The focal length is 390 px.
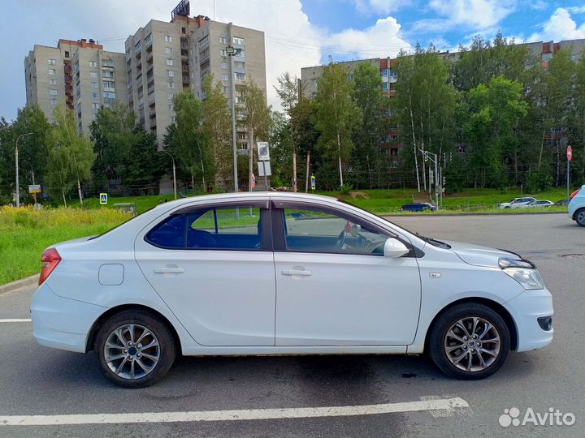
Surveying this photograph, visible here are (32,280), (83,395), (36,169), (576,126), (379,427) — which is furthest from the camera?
(36,169)

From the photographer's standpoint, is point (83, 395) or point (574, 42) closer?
point (83, 395)

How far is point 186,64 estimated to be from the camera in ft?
244

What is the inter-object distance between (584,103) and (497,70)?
12.1m

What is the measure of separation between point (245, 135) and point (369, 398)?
6152 cm

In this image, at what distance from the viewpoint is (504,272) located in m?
3.52

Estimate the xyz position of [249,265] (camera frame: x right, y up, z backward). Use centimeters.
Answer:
(-38, -41, -346)

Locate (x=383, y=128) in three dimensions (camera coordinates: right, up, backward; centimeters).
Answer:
(1429, 1416, -6172)

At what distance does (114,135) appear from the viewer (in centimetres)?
7006

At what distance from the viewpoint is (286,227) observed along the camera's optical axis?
3643mm

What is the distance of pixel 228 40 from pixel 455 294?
72.8 metres

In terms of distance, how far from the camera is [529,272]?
11.9 feet

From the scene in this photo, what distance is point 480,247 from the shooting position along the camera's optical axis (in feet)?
13.4

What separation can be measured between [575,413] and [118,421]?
3512 millimetres

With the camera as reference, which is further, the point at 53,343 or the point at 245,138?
the point at 245,138

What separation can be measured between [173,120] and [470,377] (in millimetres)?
77162

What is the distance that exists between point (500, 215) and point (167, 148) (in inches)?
2360

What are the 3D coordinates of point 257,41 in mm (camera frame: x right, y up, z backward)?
(-6399, 32144, -71500)

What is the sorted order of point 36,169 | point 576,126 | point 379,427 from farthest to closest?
point 36,169 → point 576,126 → point 379,427

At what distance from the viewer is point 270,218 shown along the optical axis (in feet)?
12.0

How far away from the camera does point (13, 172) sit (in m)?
68.2

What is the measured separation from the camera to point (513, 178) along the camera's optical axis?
57.2 meters

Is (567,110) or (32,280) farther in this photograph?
(567,110)
